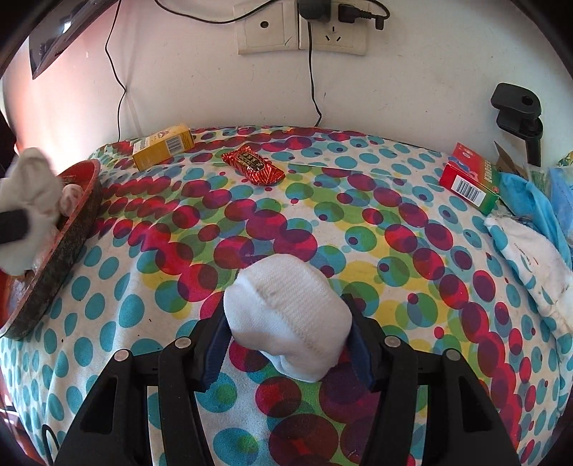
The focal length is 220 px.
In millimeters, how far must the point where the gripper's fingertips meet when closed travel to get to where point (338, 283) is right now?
34

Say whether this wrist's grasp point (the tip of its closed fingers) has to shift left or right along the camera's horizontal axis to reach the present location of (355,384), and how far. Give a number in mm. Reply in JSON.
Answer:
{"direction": "right", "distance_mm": 35}

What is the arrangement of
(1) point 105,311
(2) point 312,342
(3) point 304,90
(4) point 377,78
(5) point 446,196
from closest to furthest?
(2) point 312,342, (1) point 105,311, (5) point 446,196, (4) point 377,78, (3) point 304,90

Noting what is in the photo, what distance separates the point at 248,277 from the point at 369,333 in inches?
2.19

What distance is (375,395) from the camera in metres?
0.09

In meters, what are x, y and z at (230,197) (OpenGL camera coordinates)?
(-0.051, 0.041, -0.193)

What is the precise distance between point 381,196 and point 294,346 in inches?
6.21

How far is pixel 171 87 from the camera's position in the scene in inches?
10.45

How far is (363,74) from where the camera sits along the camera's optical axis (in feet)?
0.70

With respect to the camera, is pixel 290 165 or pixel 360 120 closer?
pixel 290 165

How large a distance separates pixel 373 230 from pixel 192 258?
138 millimetres

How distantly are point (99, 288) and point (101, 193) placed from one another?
0.522 feet

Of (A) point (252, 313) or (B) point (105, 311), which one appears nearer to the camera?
(A) point (252, 313)

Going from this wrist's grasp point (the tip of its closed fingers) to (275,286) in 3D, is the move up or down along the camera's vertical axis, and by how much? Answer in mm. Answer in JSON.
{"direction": "up", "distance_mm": 19}

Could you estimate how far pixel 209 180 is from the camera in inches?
8.35

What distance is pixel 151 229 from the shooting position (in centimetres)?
16.8

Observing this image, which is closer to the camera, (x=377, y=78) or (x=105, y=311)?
(x=105, y=311)

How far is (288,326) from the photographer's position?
81mm

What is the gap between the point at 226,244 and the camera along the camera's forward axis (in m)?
0.16

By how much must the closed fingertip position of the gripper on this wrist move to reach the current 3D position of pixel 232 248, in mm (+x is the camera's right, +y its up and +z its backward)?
(-40, 32, -27)

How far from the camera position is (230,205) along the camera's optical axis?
7.30 inches

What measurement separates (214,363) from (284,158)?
209mm

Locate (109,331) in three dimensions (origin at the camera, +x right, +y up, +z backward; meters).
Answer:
(-0.128, -0.064, -0.112)

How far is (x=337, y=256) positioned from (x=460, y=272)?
0.10m

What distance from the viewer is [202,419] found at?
0.274 feet

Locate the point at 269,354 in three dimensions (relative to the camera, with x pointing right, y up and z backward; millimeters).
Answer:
(-7, -48, -87)

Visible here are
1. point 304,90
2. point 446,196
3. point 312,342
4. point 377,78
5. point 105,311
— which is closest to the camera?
point 312,342
